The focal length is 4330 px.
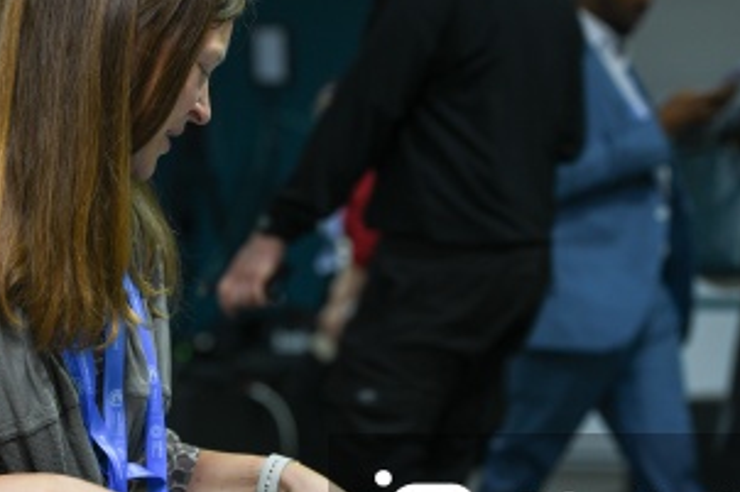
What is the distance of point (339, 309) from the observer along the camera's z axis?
1392cm

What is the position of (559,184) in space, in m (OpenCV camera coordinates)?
(0.43, -0.14, 9.82)

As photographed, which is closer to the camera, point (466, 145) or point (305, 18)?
point (466, 145)

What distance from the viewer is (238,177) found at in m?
20.8

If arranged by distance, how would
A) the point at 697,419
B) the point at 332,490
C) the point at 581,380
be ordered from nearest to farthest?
the point at 332,490 → the point at 581,380 → the point at 697,419

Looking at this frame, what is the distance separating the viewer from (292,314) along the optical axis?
1860 centimetres

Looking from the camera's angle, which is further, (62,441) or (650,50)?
(650,50)

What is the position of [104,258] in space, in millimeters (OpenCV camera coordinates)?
(-269, 12, 4385)

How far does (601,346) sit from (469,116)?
56.0 inches

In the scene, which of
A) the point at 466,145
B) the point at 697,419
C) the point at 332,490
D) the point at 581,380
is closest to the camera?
the point at 332,490

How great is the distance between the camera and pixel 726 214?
17169 mm

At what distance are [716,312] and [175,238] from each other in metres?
15.8

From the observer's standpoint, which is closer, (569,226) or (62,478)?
(62,478)

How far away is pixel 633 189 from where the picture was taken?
1001 centimetres

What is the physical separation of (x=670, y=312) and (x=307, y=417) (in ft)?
15.9

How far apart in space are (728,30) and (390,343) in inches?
507

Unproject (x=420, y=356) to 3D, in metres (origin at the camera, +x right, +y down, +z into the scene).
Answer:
(0.09, 0.21, 8.14)

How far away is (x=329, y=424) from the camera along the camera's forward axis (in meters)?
8.11

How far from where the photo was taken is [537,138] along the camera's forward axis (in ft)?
28.0

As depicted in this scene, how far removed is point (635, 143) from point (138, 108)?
5.54m

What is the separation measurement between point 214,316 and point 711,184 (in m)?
3.13

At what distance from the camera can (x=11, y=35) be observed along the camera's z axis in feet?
14.3

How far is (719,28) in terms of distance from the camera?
68.4 ft
